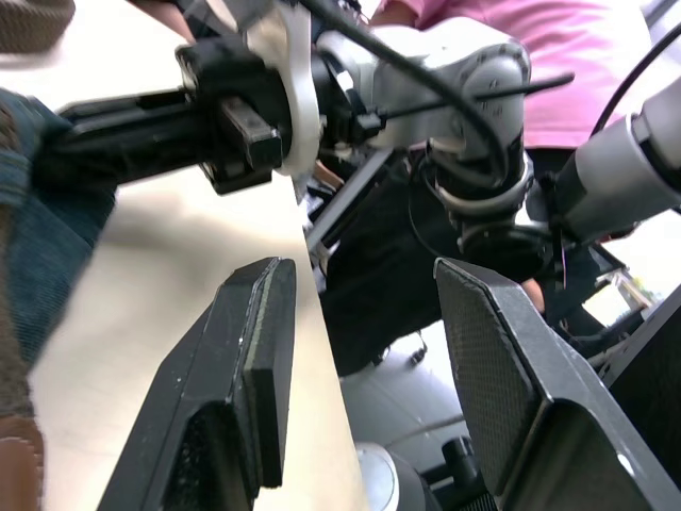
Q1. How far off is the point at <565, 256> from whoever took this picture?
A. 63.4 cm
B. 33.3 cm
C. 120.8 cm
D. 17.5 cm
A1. B

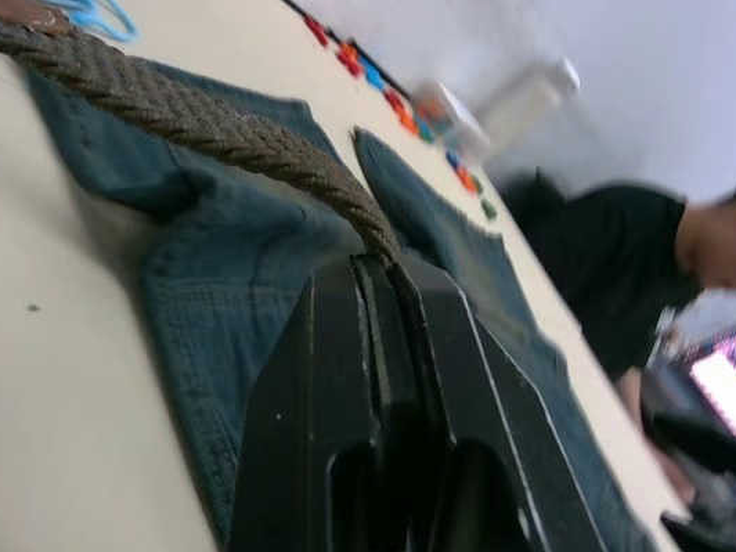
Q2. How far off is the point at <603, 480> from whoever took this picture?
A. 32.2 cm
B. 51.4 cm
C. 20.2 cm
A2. B

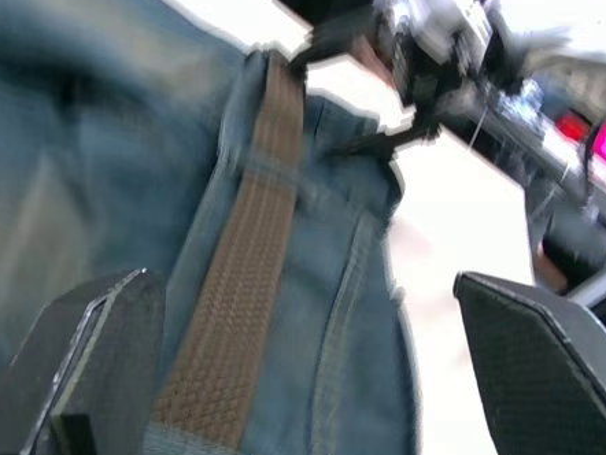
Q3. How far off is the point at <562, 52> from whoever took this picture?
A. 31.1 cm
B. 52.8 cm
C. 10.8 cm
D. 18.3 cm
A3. A

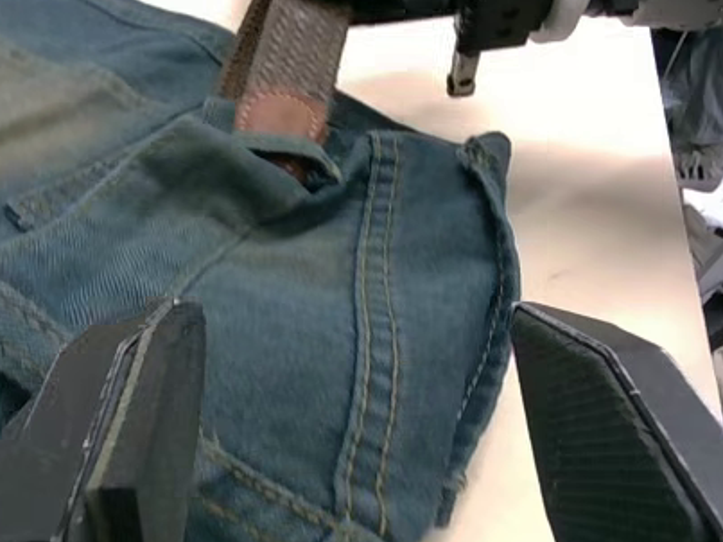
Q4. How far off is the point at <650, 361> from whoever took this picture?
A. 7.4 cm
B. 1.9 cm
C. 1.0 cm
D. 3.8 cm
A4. A

